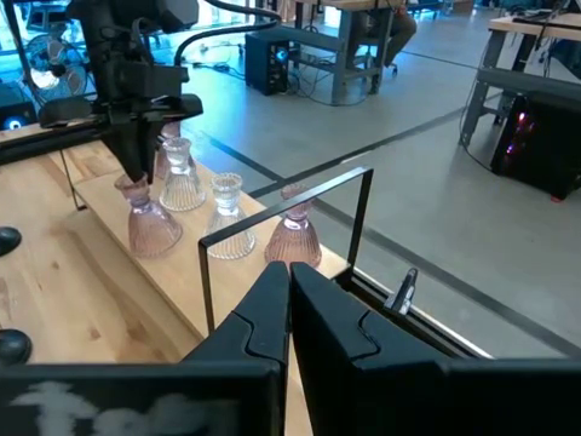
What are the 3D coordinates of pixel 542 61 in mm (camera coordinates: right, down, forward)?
(1910, -1193, 3146)

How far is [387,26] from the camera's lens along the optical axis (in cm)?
376.7

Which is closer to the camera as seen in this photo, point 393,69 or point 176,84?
point 176,84

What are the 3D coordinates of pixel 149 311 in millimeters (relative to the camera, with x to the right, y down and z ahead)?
(-166, 110, 451)

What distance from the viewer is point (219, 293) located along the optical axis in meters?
0.424

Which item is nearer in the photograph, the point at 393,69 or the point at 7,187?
the point at 7,187

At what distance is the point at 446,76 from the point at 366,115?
66.17 inches

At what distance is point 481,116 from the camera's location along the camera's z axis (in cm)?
326.4

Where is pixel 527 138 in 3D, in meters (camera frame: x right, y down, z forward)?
(1.490, -0.503, 2.615)

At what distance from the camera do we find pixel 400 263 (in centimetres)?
197.3

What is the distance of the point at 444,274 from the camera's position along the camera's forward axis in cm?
193.3

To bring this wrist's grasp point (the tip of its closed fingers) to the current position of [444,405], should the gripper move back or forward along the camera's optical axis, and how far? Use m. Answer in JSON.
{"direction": "back", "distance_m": 0.070}

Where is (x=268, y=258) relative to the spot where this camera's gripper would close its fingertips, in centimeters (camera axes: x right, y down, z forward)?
(-2.9, 3.1, 36.7)

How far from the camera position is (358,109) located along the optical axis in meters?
3.705

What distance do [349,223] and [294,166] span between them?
777 millimetres

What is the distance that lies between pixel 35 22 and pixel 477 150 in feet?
15.342

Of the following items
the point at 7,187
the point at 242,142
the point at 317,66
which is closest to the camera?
the point at 7,187

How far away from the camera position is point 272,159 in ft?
9.330

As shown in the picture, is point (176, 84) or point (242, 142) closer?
point (176, 84)

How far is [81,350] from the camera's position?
1.319ft

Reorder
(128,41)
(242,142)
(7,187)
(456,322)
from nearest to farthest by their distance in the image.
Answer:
(128,41), (7,187), (456,322), (242,142)

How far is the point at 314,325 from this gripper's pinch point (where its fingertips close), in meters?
0.029

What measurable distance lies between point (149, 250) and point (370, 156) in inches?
102.75

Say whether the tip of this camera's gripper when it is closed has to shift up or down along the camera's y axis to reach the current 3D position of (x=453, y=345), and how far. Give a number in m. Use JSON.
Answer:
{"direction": "down", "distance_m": 0.117}

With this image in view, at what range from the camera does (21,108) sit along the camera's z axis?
7.075 feet

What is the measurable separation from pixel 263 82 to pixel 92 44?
365.7 cm

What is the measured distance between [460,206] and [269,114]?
1.843m
